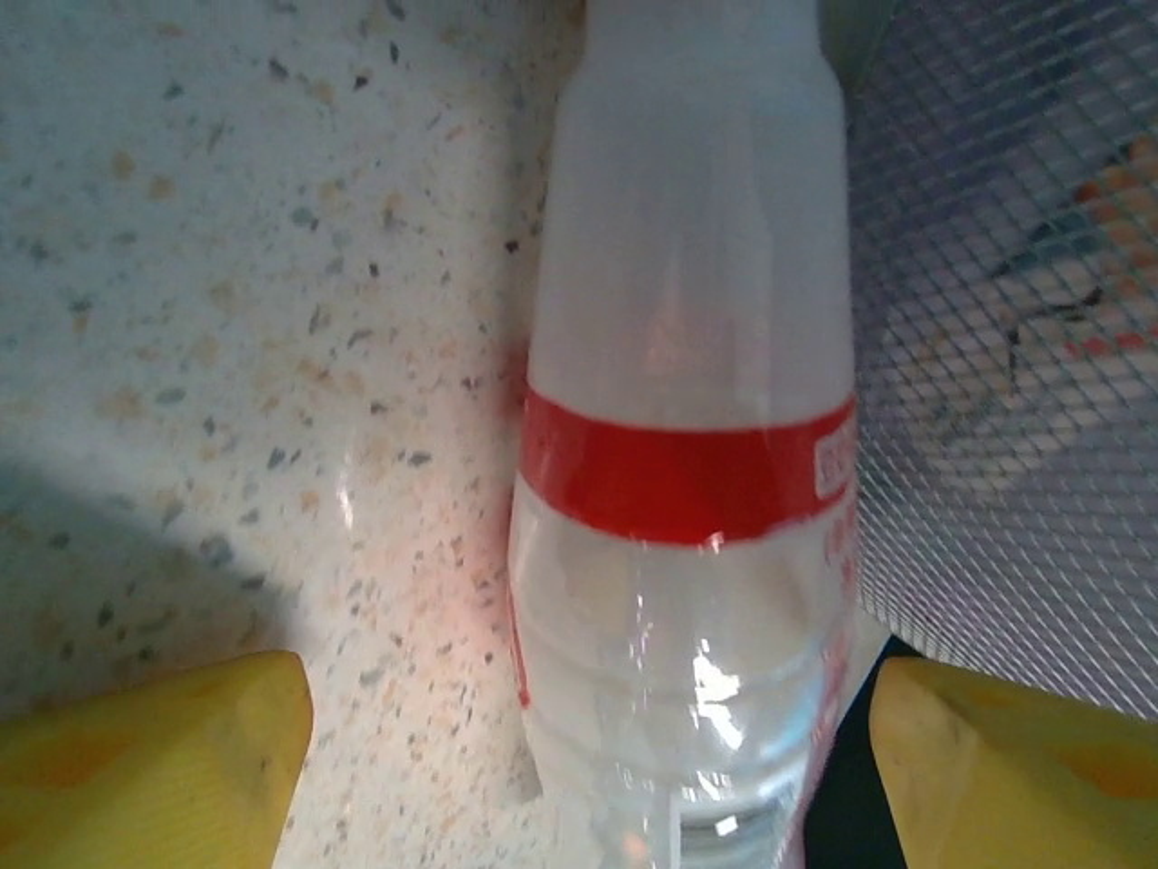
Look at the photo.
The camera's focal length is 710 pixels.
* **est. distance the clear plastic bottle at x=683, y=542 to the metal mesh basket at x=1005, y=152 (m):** 0.070
